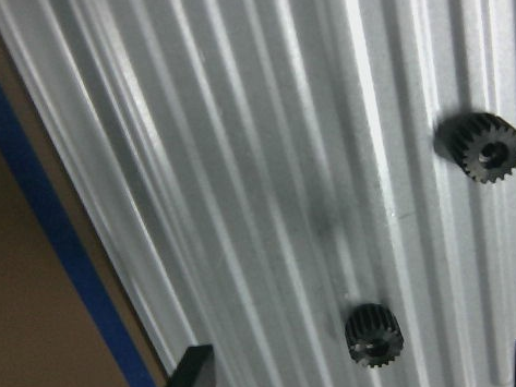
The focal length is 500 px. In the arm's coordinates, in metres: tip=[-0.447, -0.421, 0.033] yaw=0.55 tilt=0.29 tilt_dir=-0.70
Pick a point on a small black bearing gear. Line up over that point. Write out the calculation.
Small black bearing gear: at (373, 335)
Spot straight below the gripper: (346, 289)
Error right in the image: about 0.009 m
Error up in the image: about -0.012 m
Image right, in the arm's axes = (cos(yaw), sin(yaw)) = (cos(0.55), sin(0.55)) = (0.853, 0.523)
Image up, in the arm's axes = (-sin(yaw), cos(yaw)) = (-0.523, 0.853)
Move = error right * image right + error up * image up = 0.009 * (0.853, 0.523) + (-0.012) * (-0.523, 0.853) = (0.014, -0.006) m
New position = tip + move = (-0.447, -0.421) + (0.014, -0.006) = (-0.433, -0.427) m
Distance to move = sqrt(0.014^2 + (-0.006)^2) = 0.015 m
Lined up before the move (within 0.02 m)? 0.015 < 0.02, so yes
